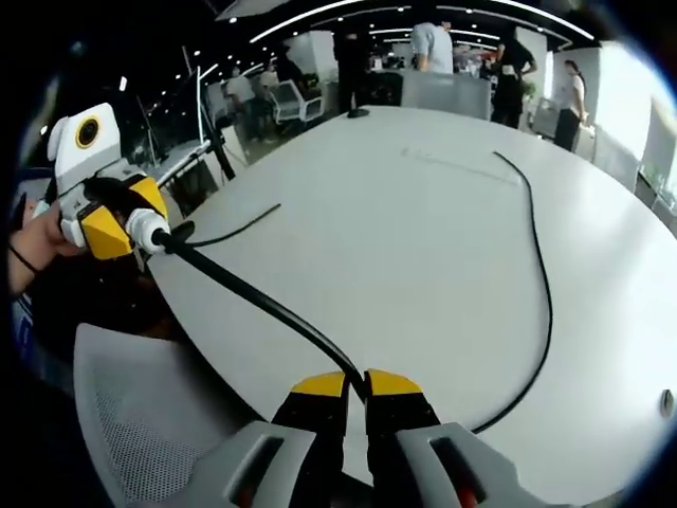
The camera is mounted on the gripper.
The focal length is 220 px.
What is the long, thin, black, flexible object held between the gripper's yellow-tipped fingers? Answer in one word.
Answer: Cable
Which is at a greater distance from the camera, the spot at 172,292 or the spot at 498,387? Use a full sentence.
Answer: Of the spot at 172,292 and the spot at 498,387, the one farther from the camera is the spot at 172,292.
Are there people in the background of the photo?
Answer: Yes, there are several.
How far is the short black lead near 237,232 from me, looking through this camera? Use a full sentence.
Answer: The distance from the camera to the short black lead near 237,232 is 40 centimeters.
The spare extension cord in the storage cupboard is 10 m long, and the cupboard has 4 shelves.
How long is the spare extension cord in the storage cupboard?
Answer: The spare extension cord is 10 m long.
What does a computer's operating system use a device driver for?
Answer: It uses a device driver to communicate with and control a piece of hardware.
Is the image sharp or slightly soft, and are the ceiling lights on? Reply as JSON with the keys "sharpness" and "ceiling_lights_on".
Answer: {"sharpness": "slightly soft", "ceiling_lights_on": true}
